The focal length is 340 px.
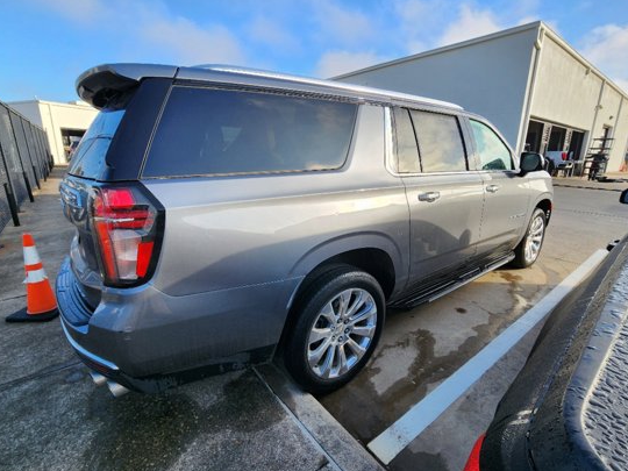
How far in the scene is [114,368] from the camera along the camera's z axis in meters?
1.58

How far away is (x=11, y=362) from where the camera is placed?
247cm

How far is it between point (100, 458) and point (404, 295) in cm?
216

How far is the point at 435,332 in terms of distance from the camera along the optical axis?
120 inches

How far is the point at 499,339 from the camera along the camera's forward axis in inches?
116

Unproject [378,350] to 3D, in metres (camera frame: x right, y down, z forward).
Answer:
(0.53, 0.95, 2.80)

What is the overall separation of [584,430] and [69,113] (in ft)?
121

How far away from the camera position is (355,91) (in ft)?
7.41

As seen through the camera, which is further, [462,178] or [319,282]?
[462,178]

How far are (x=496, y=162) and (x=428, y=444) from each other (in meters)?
2.85

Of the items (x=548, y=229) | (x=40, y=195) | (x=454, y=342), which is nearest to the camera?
(x=454, y=342)

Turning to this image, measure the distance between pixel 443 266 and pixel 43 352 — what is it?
3211 mm

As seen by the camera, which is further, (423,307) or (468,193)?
(423,307)

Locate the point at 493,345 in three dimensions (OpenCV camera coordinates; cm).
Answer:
(151, 93, 284)

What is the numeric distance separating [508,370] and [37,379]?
3302mm

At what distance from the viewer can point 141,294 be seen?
150 cm

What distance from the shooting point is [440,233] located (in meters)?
2.71

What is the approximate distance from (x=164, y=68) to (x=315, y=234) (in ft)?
3.63

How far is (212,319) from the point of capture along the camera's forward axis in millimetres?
1670

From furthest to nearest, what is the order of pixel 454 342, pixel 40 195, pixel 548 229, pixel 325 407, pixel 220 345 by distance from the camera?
1. pixel 40 195
2. pixel 548 229
3. pixel 454 342
4. pixel 325 407
5. pixel 220 345

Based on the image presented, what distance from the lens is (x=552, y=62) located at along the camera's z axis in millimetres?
14745

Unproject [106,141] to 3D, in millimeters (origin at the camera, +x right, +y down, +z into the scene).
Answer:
(-996, -453, 1656)

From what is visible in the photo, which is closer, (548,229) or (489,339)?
(489,339)
